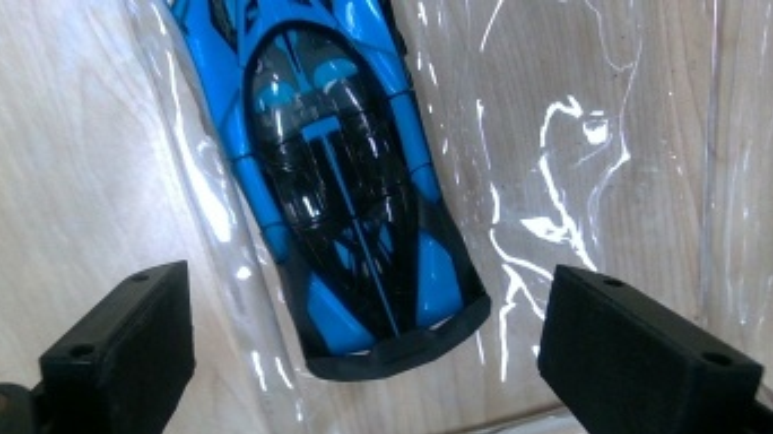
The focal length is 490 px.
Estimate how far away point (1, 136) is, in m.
0.177
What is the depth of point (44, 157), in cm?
18.0
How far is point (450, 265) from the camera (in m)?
0.170
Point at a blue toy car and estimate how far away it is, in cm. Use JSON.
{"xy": [310, 98], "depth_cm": 15.3}
